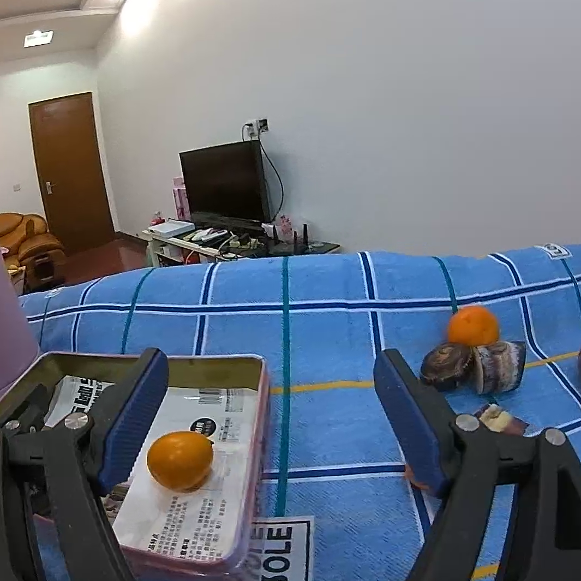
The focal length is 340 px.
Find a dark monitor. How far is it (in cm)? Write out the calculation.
Position in the image: (225, 179)
Opposite edges: (219, 145), (230, 218)
Apparent span = sqrt((230 - 219)^2 + (218 - 145)^2) = 74 px
Actual span ≈ 43.3 cm
Distance = focal length * actual span / apparent span = 340 * 43.3 / 74 = 198.9 cm
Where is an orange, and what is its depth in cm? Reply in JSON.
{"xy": [179, 457], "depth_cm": 16.1}
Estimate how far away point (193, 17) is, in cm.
182.3
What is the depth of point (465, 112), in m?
0.969
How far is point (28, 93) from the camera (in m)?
2.946
